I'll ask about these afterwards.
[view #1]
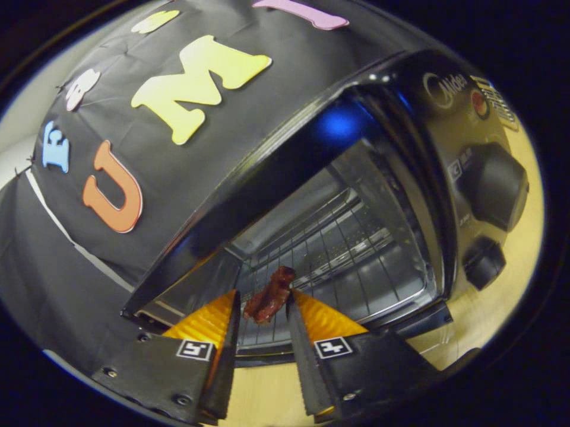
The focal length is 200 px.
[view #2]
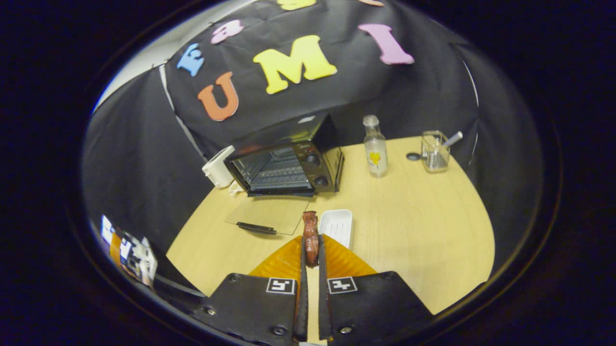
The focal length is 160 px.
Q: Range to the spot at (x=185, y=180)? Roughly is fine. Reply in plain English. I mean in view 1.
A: Looks like 46 centimeters.
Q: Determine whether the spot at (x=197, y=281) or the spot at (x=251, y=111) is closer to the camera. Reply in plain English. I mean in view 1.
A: Looks like the spot at (x=197, y=281).
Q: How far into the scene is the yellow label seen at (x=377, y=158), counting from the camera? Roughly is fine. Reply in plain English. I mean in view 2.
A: Roughly 39 centimeters from the viewpoint.
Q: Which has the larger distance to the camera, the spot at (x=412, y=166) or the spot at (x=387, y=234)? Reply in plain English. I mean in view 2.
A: The spot at (x=412, y=166) is the farther one.
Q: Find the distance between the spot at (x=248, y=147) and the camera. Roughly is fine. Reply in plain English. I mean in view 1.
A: Approximately 43 centimeters.
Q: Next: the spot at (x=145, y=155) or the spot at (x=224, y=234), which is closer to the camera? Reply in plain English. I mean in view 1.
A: The spot at (x=224, y=234) sits closer.
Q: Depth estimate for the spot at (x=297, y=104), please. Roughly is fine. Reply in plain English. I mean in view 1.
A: 39 centimeters.
